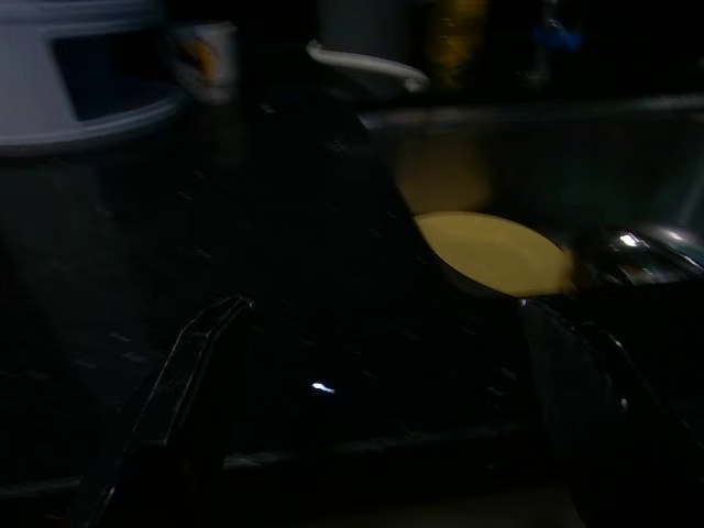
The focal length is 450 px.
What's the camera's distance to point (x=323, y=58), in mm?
About 501 millimeters.

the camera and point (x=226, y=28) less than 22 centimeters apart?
No.

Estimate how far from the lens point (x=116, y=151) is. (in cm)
About 39.5 centimeters.

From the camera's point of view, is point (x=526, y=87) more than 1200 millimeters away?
No.

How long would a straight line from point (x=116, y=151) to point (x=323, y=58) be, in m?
About 0.243 meters.

